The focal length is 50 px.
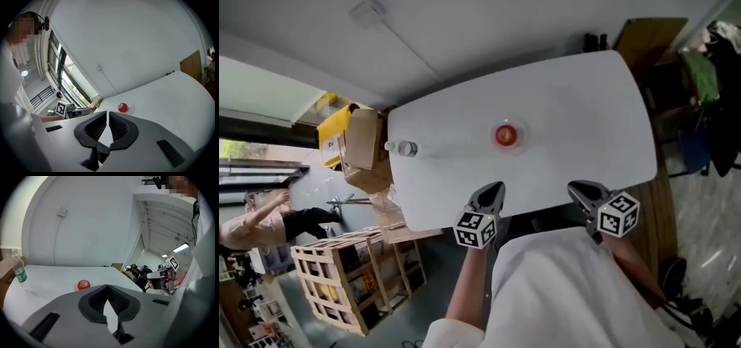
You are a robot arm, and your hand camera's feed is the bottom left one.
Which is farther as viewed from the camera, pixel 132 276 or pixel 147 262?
pixel 147 262

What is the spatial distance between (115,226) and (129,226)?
455 mm

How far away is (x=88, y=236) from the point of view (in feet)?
1.729

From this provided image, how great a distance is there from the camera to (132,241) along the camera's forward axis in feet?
4.480

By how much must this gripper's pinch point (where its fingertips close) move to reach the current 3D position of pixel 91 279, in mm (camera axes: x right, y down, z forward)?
(-145, 105, 316)

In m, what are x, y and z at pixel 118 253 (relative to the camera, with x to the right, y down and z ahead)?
(0.242, -0.191, 1.124)

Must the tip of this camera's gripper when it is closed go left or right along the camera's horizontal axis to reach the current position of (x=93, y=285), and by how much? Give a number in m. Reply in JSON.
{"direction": "left", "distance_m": 0.115}

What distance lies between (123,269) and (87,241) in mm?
1720

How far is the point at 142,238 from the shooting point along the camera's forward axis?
102.15 inches

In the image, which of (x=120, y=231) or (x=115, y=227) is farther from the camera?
(x=120, y=231)

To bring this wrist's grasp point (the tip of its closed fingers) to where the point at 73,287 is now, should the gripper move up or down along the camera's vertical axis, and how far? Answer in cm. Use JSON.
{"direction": "down", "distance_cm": 11.9}

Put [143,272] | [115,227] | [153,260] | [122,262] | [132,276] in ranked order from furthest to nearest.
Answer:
[153,260]
[143,272]
[122,262]
[132,276]
[115,227]

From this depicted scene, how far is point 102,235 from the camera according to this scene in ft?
2.114

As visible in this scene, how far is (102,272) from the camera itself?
1.930 ft

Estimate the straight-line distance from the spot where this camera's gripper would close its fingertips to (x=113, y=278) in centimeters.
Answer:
47.5

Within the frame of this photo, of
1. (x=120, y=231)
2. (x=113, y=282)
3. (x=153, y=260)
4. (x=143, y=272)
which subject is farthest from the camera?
(x=153, y=260)

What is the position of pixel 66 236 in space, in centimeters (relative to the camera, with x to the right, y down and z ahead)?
(-38.9, -23.3, 37.6)

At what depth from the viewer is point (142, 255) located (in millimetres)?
4546

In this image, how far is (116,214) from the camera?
0.590 meters

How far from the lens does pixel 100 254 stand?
78.2cm

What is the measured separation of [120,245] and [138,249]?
2.691 meters

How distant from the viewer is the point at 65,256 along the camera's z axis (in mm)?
451

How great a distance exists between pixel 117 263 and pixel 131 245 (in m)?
0.751

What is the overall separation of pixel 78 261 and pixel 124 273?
1.300 m

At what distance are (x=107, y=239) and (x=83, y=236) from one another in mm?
358

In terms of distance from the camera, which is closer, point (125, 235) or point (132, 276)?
point (125, 235)

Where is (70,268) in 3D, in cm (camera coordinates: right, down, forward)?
(-35.4, 7.2, 43.1)
